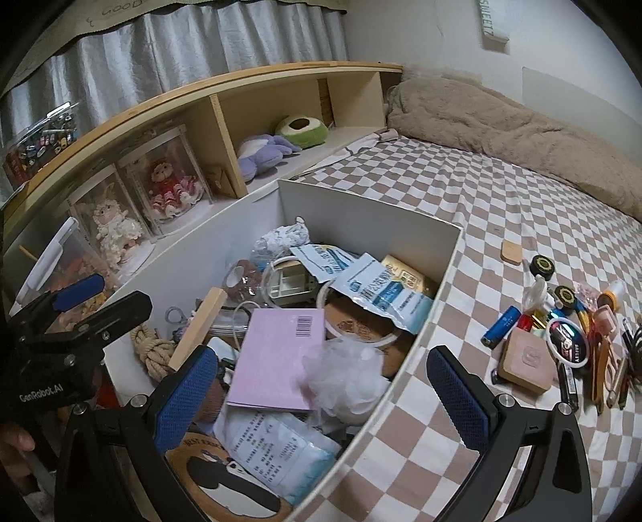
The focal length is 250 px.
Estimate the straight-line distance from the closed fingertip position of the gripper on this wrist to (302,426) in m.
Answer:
0.067

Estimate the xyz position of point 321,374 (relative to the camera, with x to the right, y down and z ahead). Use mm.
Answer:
(-1, 60, 144)

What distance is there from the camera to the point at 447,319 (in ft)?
0.919

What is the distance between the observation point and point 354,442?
103mm

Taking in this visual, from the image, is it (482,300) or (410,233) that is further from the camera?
(482,300)

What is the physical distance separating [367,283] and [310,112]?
36.00 inches

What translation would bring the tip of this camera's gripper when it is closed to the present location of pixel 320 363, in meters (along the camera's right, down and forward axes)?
(-0.003, 0.019, 0.022)

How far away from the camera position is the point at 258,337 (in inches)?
7.74

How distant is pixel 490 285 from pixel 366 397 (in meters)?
0.294

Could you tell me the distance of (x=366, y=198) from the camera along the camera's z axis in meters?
0.274

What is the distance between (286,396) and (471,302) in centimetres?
26.9

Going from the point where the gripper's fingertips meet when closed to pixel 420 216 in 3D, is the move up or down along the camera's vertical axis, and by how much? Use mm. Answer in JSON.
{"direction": "up", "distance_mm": 100}

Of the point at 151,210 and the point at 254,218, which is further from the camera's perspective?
the point at 151,210

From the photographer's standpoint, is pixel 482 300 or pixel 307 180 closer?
pixel 482 300

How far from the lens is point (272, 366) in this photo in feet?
0.572

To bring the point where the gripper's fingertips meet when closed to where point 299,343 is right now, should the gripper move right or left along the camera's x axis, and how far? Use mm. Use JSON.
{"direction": "left", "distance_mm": 20}

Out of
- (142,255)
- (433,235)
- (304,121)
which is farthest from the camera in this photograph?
(304,121)

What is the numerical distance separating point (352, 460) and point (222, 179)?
0.559m

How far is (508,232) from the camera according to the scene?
0.383 metres

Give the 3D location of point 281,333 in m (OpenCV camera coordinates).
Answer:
(-0.034, 0.047, 0.200)

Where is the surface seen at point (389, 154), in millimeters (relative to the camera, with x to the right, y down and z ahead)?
(199, -368, 667)

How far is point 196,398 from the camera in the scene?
0.083 m

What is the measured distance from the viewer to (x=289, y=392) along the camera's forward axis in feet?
0.510

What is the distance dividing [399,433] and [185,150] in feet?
1.980

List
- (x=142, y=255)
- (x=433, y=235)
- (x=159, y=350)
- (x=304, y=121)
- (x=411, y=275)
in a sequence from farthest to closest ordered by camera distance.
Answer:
(x=304, y=121), (x=142, y=255), (x=411, y=275), (x=433, y=235), (x=159, y=350)

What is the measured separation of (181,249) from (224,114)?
22.77 inches

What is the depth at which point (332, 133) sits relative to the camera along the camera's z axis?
86.9cm
